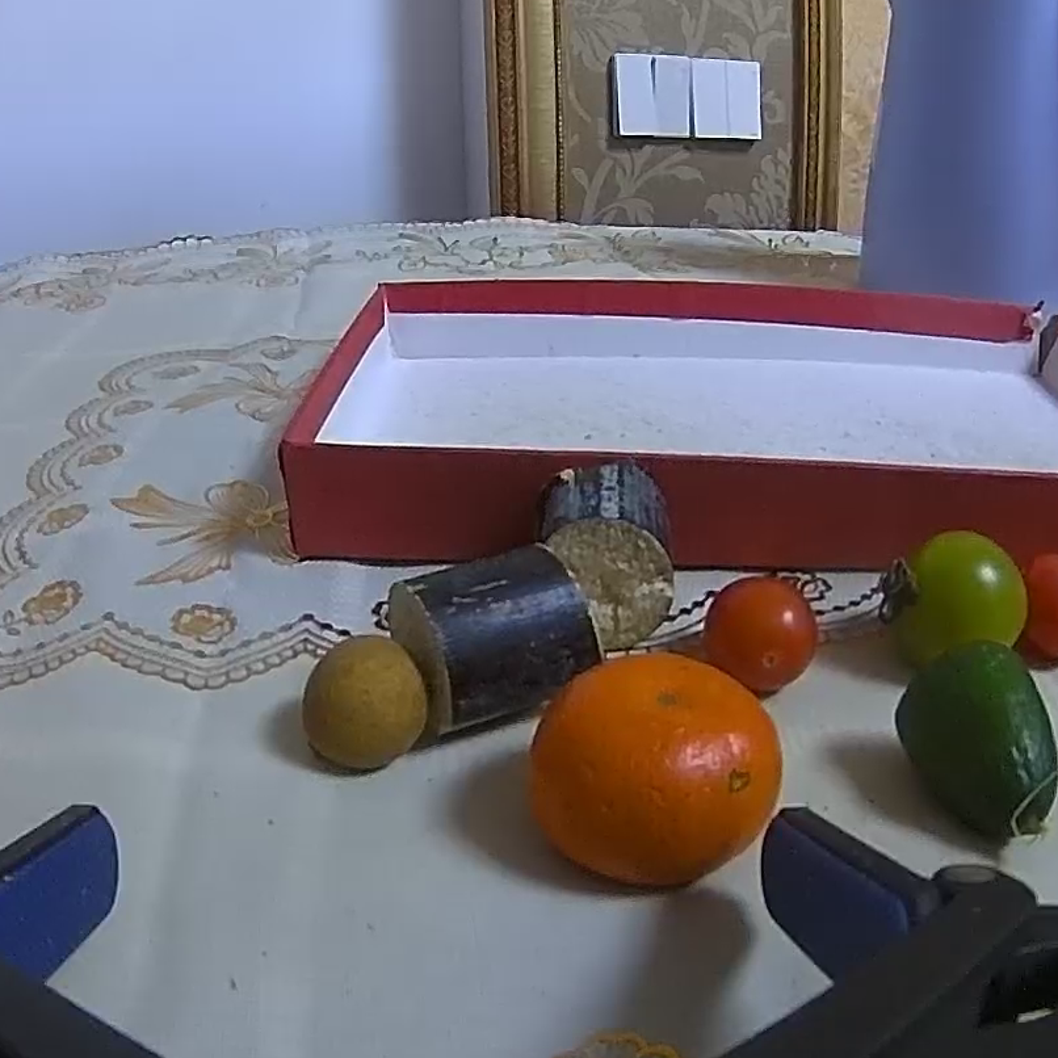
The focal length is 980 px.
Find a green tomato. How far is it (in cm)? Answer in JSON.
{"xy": [960, 591], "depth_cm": 20.1}
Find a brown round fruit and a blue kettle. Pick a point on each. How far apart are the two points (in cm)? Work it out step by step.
Brown round fruit: pixel (361, 709), depth ≈ 18.8 cm
Blue kettle: pixel (989, 176), depth ≈ 43.7 cm
Offset across the image ≈ 39.3 cm
Depth offset = 43.7 − 18.8 = 24.9 cm
Straight-line distance = √(offset across the image² + depth offset²) = √(39.3² + 24.9²) = 46.5 cm
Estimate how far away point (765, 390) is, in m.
0.377
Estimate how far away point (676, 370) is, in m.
0.396
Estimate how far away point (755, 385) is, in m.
0.381
